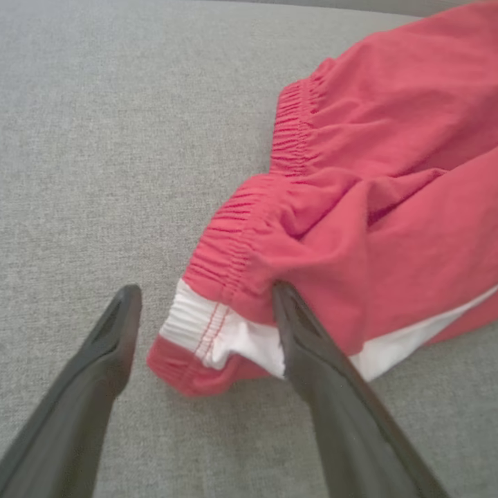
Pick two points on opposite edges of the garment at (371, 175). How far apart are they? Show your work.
Actual size ≈ 15.1 cm
Edge pixels: (321, 64), (445, 339)
Apparent size = √((445 − 321)² + (339 − 64)²) = 302 px
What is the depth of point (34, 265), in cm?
15.3
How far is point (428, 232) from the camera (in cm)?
13.4
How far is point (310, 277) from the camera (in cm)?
10.4
